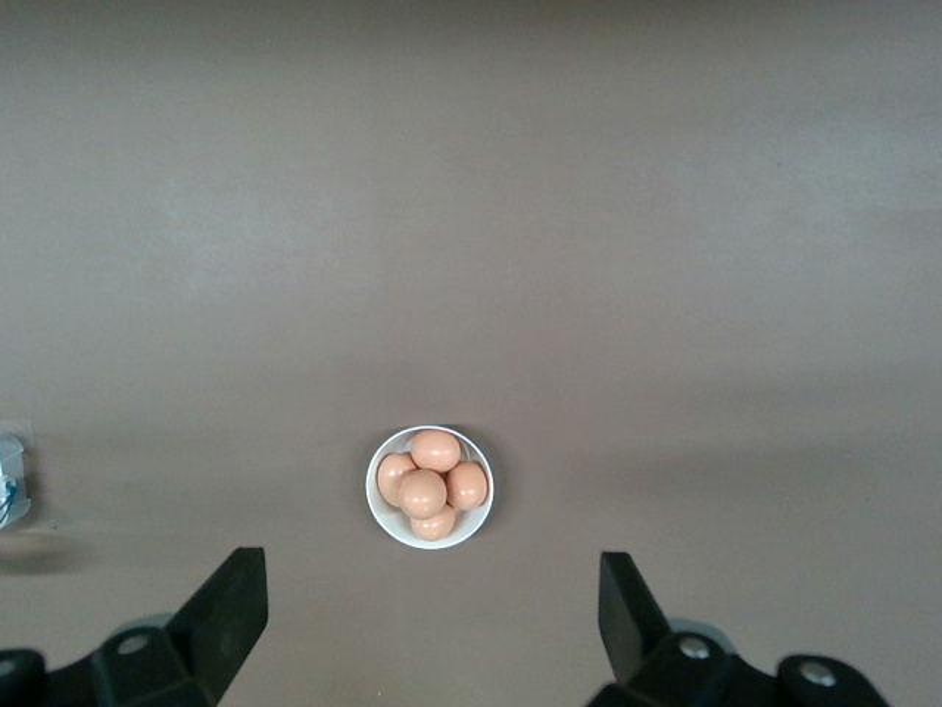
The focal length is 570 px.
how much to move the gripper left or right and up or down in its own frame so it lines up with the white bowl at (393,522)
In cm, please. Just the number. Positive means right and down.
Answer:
[-6.3, 14.1]
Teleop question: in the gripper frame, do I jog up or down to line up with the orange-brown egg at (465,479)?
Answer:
down
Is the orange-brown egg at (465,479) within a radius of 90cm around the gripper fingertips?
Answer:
Yes.
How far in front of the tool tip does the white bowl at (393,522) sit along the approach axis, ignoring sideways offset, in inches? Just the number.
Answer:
14.3
